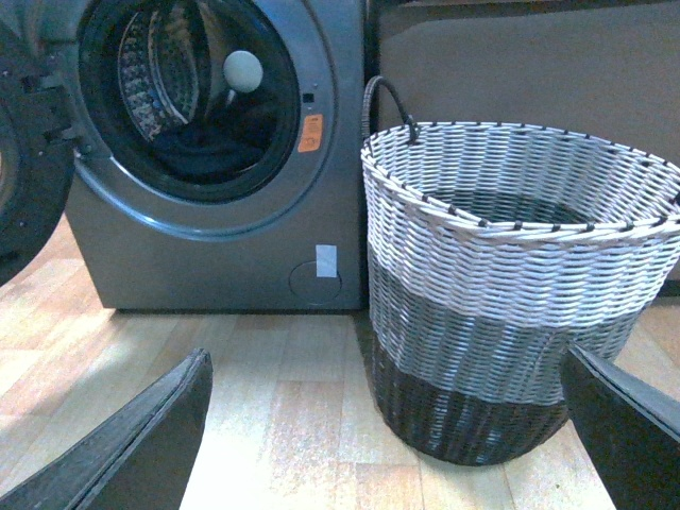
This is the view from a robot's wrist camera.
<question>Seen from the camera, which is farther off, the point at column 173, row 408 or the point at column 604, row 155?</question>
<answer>point at column 604, row 155</answer>
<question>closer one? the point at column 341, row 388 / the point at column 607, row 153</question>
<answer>point at column 607, row 153</answer>
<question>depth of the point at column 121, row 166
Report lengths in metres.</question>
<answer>0.755</answer>
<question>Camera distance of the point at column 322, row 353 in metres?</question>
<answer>0.861</answer>
